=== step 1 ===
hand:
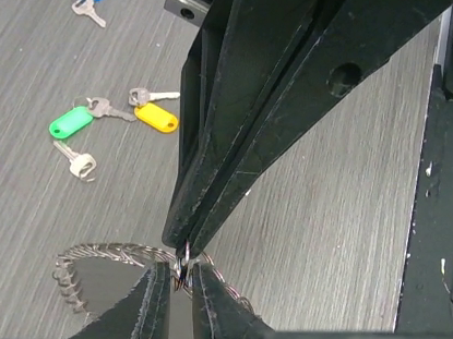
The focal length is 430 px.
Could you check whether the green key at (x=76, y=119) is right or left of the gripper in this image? left
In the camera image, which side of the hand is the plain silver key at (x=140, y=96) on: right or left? left
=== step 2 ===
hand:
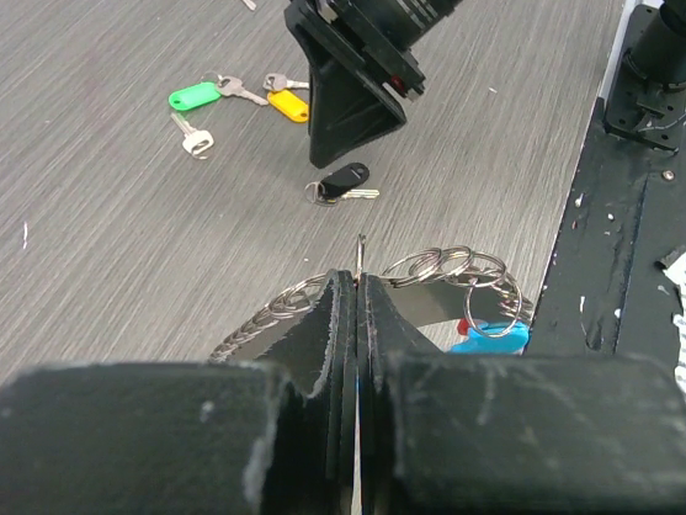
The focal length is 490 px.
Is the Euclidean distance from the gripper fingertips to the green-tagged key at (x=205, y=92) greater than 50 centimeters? no
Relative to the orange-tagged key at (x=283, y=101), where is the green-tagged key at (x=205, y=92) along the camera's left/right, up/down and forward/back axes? left: 7.1 centimeters, then up: 0.7 centimeters, then back: 0.4 centimeters
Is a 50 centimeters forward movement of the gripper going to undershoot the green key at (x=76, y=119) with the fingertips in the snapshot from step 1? no
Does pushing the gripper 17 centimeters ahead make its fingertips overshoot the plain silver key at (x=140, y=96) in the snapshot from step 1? no
